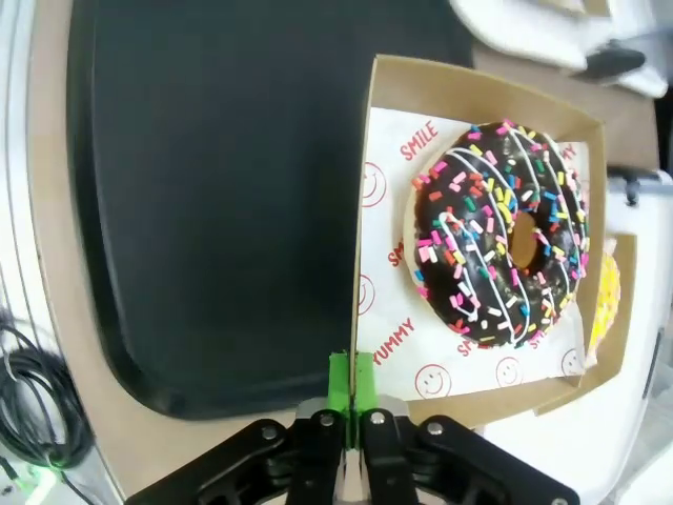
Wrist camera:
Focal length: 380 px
I'd like to know which is nearer the camera: the spot at pixel <309, 375> or the spot at pixel <518, 432>. Reply in plain English.
Answer:
Closer: the spot at pixel <309, 375>
What's the distance from my viewpoint to the spot at pixel <81, 145>? Roughly is fine. Reply in plain English.
Answer:
193mm.
Camera-wise, the point at <391, 276> or the spot at pixel <264, 389>, which is closer? Reply in plain English.
Answer:
The point at <391, 276> is closer to the camera.
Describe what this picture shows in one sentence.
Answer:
A gripper with green fingertips is holding the edge of an open cardboard box with a chocolate-frosted, sprinkled donut in it, beside a black tray.
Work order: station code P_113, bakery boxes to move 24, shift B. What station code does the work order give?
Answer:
P_113
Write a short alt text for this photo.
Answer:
Gripper holding a boxed sprinkled donut
